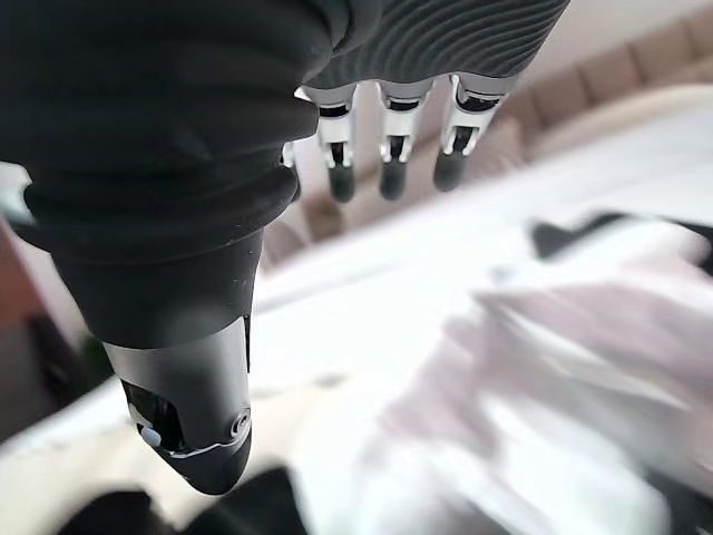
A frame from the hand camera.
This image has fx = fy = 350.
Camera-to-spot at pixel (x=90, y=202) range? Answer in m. 0.048 metres
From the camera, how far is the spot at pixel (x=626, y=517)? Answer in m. 0.104 metres
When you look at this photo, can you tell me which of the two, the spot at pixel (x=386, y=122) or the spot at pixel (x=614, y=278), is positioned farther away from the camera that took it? The spot at pixel (x=614, y=278)
